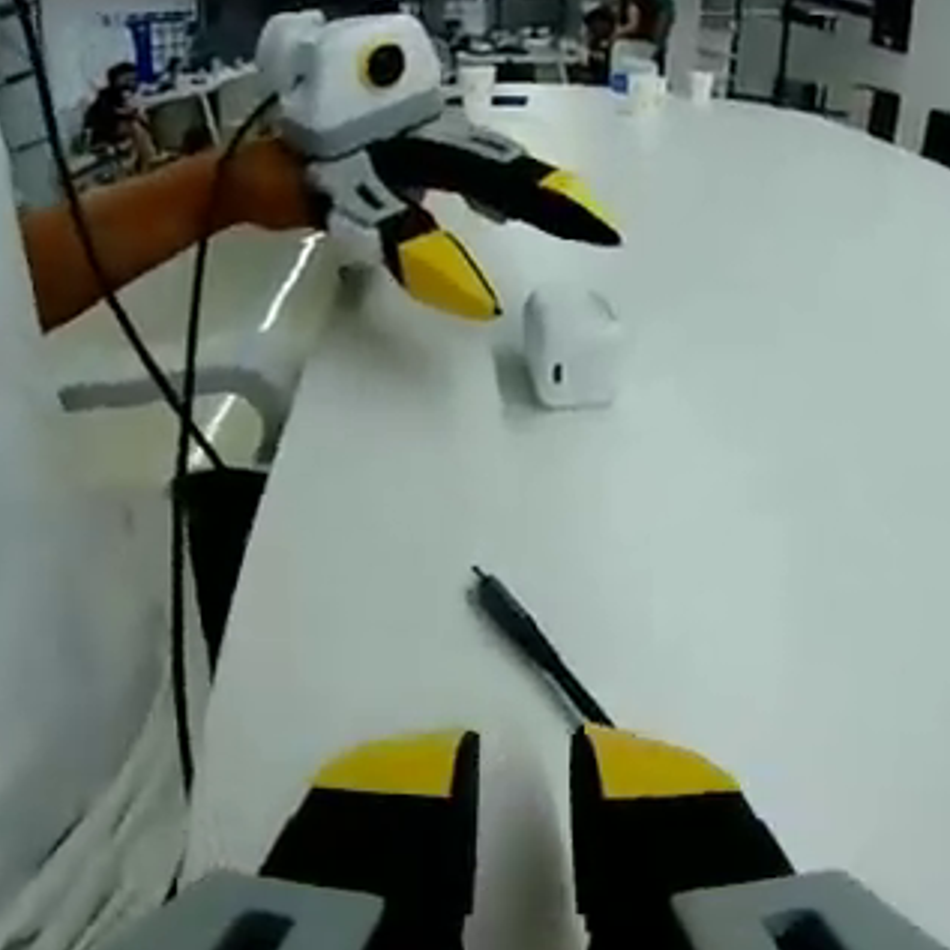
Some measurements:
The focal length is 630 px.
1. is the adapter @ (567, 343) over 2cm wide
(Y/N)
Y.
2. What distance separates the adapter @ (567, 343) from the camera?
~24cm.
